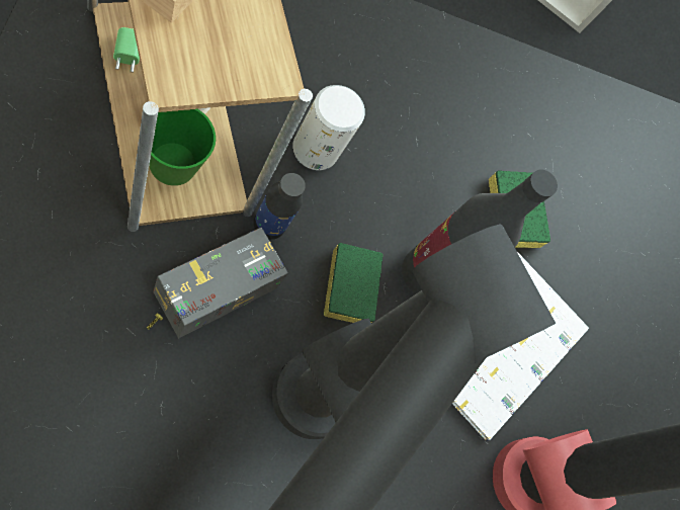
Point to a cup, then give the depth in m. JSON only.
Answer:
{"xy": [180, 145], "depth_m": 1.035}

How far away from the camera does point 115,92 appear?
103.7 centimetres

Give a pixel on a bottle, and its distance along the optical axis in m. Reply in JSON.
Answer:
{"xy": [280, 205], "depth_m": 0.952}

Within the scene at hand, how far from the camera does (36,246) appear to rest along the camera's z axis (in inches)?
37.40

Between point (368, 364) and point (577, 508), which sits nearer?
point (368, 364)

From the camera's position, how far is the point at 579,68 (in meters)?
1.297

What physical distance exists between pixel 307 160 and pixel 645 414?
1.909ft

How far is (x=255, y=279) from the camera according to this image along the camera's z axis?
94.7 centimetres

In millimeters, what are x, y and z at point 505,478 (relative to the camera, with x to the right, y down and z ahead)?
(204, 275, 995)

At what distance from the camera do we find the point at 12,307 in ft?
3.013

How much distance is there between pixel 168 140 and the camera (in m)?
1.025

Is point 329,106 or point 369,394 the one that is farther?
point 329,106

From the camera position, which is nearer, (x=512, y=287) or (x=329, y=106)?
(x=512, y=287)

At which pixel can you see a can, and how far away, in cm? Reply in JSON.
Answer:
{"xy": [328, 126], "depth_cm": 98.6}

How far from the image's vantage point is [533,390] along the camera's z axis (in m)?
1.072

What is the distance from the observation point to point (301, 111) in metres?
0.789

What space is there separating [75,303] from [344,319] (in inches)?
13.22

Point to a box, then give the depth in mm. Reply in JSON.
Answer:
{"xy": [219, 281], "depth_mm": 933}

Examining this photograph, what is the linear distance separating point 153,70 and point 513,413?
64.5cm

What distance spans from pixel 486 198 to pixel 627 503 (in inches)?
18.71

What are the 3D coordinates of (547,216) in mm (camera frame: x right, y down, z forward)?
(304, -57, 1184)
